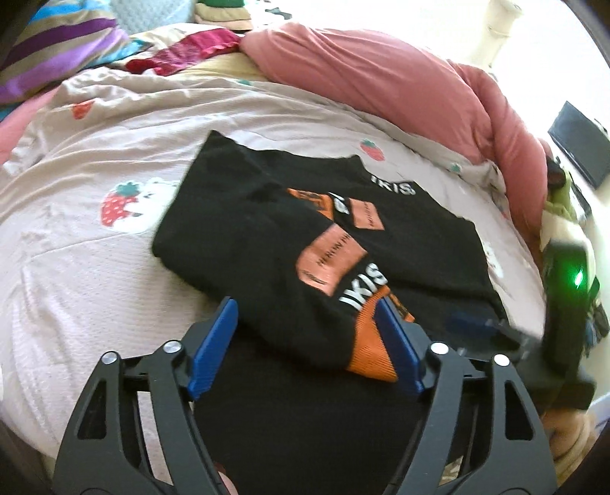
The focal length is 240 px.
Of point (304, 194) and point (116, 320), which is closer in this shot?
point (116, 320)

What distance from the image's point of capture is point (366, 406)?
143 mm

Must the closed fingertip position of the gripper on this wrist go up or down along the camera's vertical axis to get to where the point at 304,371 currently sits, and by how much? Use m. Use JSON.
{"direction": "down", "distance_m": 0.055}

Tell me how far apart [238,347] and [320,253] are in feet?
0.338

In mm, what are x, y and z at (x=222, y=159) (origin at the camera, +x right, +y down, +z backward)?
(-81, -83, -212)

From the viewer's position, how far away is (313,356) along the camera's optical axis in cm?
15.1

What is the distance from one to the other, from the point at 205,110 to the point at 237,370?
1.273 feet

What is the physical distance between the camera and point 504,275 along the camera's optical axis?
349mm

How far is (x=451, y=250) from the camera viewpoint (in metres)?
0.311

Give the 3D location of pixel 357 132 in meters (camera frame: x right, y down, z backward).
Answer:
(0.115, -0.240, -0.459)

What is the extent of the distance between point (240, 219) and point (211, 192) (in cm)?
3.7

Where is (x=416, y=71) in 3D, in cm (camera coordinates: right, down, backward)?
(26.8, -41.4, -40.1)

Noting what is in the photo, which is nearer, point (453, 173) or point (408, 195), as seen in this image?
point (408, 195)

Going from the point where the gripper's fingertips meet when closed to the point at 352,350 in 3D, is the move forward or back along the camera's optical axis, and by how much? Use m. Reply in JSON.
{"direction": "forward", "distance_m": 0.028}

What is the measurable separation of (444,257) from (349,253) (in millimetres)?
182

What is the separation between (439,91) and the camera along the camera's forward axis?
416 millimetres

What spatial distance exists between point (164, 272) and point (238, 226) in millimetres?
74

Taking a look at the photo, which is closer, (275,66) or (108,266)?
(108,266)

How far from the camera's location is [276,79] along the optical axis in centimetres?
49.6

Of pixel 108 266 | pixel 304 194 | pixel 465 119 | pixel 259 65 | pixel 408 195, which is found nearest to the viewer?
pixel 108 266

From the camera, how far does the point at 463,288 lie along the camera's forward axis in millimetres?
266

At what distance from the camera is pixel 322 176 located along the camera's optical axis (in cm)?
30.8

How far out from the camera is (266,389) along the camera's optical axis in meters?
0.131

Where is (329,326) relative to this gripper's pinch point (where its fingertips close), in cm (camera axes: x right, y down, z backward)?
(1.9, 2.6, -3.3)

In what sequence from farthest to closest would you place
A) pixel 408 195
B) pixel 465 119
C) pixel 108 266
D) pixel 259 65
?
pixel 259 65, pixel 465 119, pixel 408 195, pixel 108 266

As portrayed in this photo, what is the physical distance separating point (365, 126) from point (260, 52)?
36.0 cm

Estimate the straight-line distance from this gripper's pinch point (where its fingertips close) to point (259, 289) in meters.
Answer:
0.045
